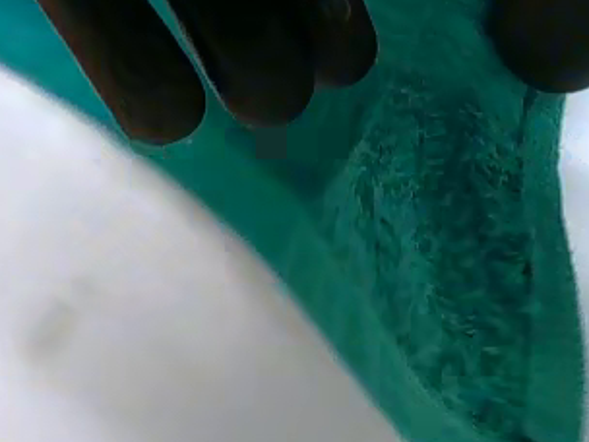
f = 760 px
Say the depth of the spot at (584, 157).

20.1 centimetres

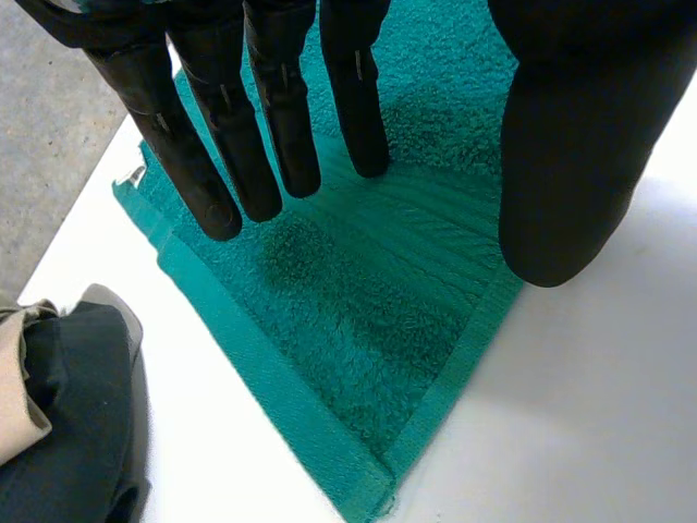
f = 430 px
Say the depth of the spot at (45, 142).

47.5 centimetres

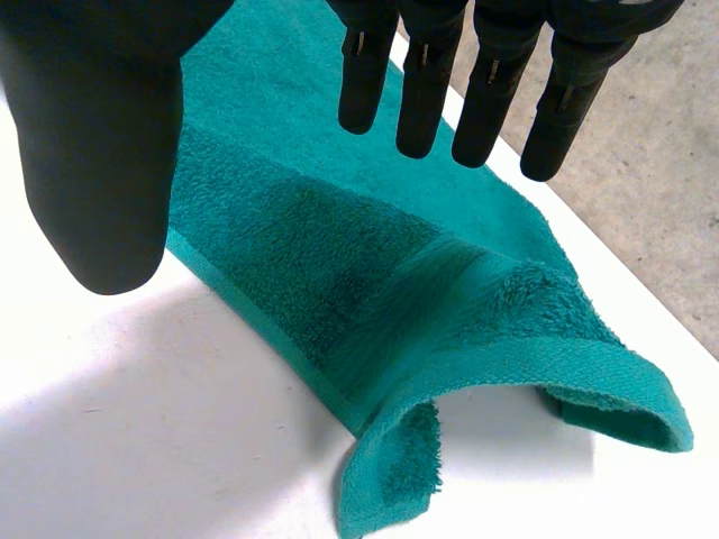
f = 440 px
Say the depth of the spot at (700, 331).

54.5 centimetres

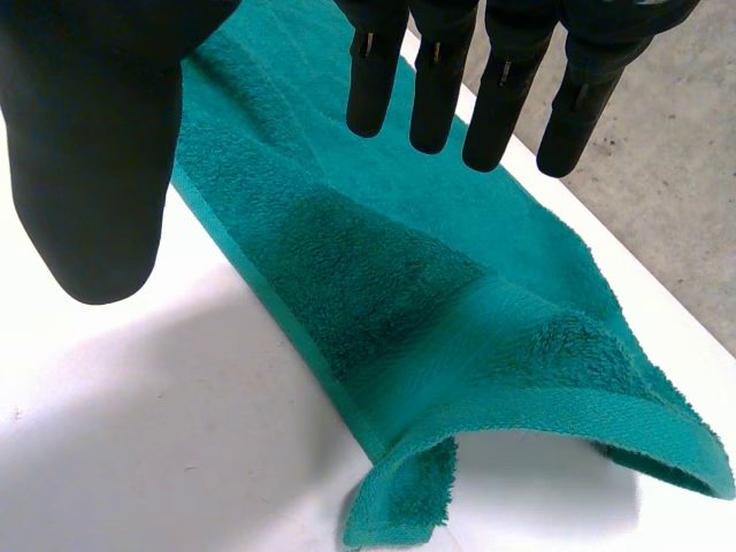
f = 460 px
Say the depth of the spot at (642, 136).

55.7 centimetres

